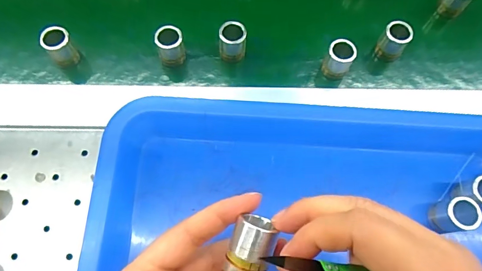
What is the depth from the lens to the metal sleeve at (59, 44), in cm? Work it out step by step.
Edges: (48, 26), (69, 66)
True span across the line of sight: about 3.9 cm
Apparent span = sqrt((69 - 48)^2 + (66 - 26)^2) = 45 px
Focal length: about 370 px
Depth = focal length * true span / apparent span = 370 * 3.9 / 45 = 32.1 cm
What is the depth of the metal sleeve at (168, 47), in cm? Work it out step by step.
Edges: (169, 25), (169, 66)
True span across the line of sight: about 3.6 cm
Apparent span = 66 - 25 = 41 px
Depth = focal length * true span / apparent span = 370 * 3.6 / 41 = 32.5 cm
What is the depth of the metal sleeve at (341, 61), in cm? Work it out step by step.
Edges: (348, 39), (331, 79)
True span across the line of sight: about 3.7 cm
Apparent span = sqrt((348 - 331)^2 + (79 - 39)^2) = 43 px
Depth = focal length * true span / apparent span = 370 * 3.7 / 43 = 31.8 cm
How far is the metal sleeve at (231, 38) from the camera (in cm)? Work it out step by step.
Edges: (232, 20), (232, 62)
True span across the line of sight: about 3.6 cm
Apparent span = 62 - 20 = 42 px
Depth = focal length * true span / apparent span = 370 * 3.6 / 42 = 31.7 cm
